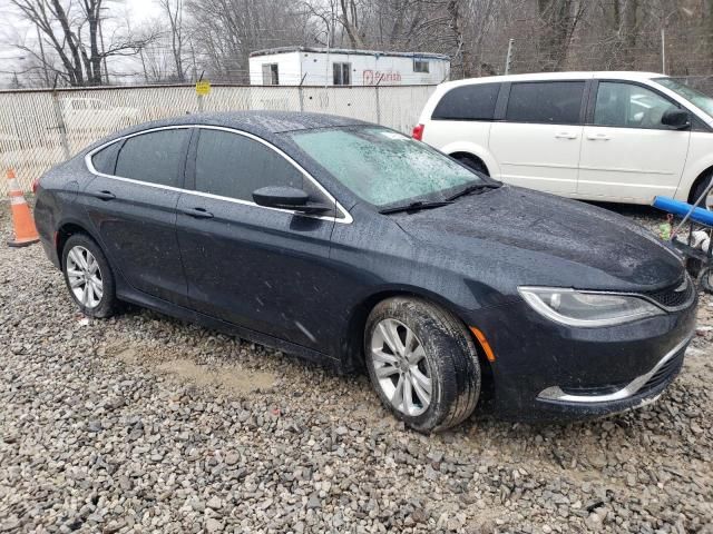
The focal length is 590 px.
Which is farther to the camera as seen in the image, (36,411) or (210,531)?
(36,411)

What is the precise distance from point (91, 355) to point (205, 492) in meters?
1.84

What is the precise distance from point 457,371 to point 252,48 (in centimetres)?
3947

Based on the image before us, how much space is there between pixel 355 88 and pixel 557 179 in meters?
10.2

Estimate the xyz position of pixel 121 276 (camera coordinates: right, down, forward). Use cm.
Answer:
(-170, 7, 425)

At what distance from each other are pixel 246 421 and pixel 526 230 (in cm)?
177

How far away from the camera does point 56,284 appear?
5.45 meters

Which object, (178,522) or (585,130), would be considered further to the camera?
(585,130)

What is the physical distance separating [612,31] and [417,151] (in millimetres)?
16010

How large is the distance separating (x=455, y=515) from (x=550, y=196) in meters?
2.08

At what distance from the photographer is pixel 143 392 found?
350cm

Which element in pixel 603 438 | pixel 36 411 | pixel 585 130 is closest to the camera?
pixel 603 438

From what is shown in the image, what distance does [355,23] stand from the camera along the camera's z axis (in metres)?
32.7

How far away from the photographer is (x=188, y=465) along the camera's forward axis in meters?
2.81

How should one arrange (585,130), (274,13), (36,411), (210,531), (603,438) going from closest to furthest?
1. (210,531)
2. (603,438)
3. (36,411)
4. (585,130)
5. (274,13)

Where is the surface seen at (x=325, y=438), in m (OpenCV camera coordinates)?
(-0.16, 0.87, 2.96)

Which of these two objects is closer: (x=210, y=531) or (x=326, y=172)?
(x=210, y=531)

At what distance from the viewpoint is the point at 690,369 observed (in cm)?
344

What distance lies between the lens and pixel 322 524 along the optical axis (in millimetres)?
2424

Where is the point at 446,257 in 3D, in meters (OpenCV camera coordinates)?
(0.42, -0.04, 2.71)

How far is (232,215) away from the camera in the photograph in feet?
11.3

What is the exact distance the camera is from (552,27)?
59.5 ft

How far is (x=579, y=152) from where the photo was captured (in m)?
6.73
